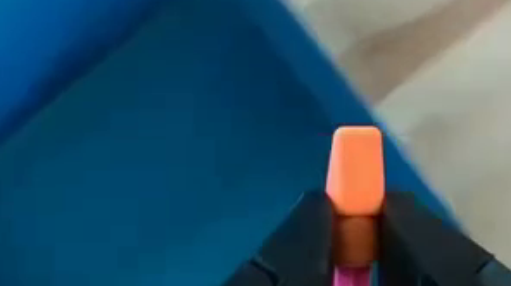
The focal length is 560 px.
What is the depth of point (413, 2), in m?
0.206
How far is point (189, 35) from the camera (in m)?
0.210
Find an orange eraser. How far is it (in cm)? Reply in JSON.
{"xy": [356, 169], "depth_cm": 10.1}
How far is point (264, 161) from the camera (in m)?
0.208
